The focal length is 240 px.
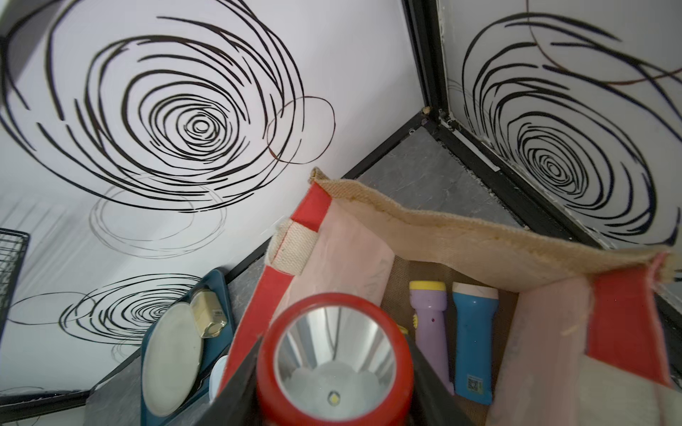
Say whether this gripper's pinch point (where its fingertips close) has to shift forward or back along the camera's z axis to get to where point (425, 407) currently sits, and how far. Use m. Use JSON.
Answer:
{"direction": "back", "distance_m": 0.031}

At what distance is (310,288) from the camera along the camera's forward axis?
0.231 metres

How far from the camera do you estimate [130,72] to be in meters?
0.254

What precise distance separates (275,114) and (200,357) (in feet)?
1.526

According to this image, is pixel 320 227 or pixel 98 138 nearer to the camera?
pixel 320 227

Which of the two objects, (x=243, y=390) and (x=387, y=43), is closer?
(x=243, y=390)

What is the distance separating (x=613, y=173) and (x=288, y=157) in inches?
15.65

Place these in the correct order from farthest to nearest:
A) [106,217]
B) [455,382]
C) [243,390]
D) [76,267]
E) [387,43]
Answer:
[76,267] → [106,217] → [387,43] → [455,382] → [243,390]

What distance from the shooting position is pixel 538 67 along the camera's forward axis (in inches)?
8.90

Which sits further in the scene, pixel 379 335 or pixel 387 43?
pixel 387 43

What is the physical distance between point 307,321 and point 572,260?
12.4cm

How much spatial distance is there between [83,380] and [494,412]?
1033mm

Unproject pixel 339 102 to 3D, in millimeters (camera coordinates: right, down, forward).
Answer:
(9, -162, 376)

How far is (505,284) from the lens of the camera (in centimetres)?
25.1

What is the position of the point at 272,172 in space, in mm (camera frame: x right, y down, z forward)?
(-110, -65, 425)

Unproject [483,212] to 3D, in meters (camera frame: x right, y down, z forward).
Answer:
(0.209, 0.001, 0.332)

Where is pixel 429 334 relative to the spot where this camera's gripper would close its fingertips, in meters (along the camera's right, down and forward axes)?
(0.112, 0.084, 0.185)

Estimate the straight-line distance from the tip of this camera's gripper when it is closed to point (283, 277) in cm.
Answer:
11.3

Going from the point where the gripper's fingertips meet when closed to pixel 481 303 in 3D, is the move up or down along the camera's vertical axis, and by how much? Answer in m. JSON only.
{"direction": "down", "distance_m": 0.043}

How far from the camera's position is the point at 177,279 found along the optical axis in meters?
0.541

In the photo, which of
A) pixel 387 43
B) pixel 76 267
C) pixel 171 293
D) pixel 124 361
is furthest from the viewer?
pixel 124 361

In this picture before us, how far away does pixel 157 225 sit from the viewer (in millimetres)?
414

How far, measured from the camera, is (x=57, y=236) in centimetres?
35.6

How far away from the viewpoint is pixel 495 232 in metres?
0.124

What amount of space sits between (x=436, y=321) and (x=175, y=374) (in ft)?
1.820

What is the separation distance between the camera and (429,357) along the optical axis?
272mm

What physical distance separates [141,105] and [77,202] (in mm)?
177
